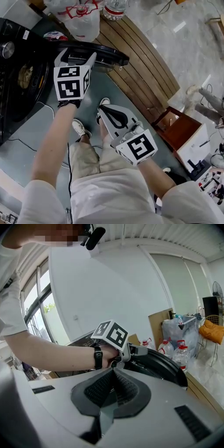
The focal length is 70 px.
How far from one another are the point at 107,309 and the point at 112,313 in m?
0.104

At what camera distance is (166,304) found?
1.068 metres

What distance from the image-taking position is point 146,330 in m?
1.233

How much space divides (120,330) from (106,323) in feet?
0.141

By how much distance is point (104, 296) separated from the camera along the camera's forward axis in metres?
1.116

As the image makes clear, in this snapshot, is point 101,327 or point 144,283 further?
point 144,283

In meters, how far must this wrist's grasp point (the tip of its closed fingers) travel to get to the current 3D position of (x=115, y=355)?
0.077

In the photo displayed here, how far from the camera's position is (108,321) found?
186 mm

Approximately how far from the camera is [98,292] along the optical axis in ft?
3.608

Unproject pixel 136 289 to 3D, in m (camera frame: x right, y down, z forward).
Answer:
(0.451, -0.883, 1.047)

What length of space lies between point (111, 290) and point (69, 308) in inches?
37.36

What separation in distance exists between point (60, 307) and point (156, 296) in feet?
6.682

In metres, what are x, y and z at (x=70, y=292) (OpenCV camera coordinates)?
(-0.868, -0.916, 1.112)

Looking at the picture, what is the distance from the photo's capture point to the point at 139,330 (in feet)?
4.081

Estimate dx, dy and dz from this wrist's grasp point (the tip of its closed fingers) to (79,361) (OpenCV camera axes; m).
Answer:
(-0.073, 0.010, 0.040)

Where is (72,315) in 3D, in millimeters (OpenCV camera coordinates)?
(-814, -430, 1238)

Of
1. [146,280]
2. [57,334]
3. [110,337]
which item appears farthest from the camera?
[57,334]

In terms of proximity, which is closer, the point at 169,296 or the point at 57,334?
the point at 169,296

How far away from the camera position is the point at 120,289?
1071 mm

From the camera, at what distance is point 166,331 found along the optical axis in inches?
41.38

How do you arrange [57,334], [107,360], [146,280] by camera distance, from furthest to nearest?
[57,334]
[146,280]
[107,360]

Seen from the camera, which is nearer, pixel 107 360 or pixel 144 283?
pixel 107 360

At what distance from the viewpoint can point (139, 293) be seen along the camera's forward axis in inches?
41.99

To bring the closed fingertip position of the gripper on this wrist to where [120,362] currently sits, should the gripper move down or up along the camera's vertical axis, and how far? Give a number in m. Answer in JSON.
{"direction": "down", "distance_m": 0.026}

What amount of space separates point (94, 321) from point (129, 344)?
1162 mm

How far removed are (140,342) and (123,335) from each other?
125.0 cm

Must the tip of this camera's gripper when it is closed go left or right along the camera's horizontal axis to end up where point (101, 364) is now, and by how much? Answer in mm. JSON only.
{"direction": "left", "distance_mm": 24}
